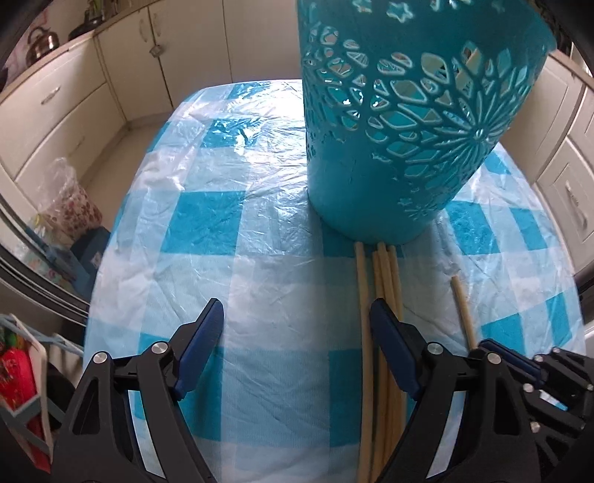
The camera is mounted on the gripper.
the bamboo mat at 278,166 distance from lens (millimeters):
not found
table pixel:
208,230
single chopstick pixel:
462,308
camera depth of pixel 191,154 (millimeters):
187
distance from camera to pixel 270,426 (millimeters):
86
